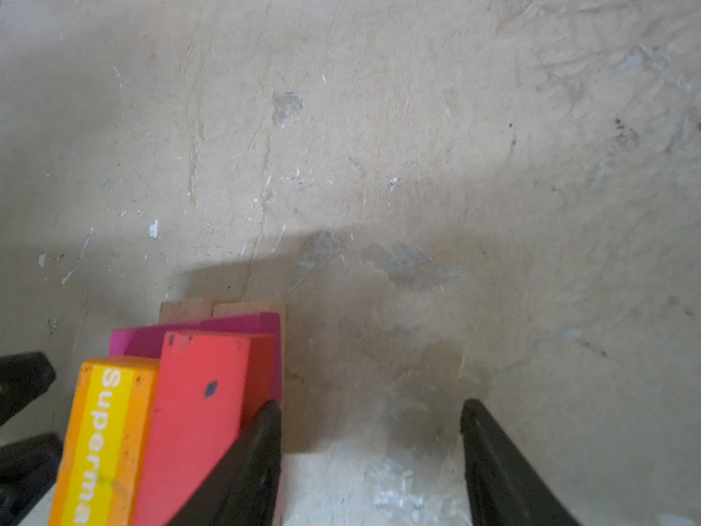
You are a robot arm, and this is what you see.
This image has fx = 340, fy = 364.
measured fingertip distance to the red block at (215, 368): 4.4 cm
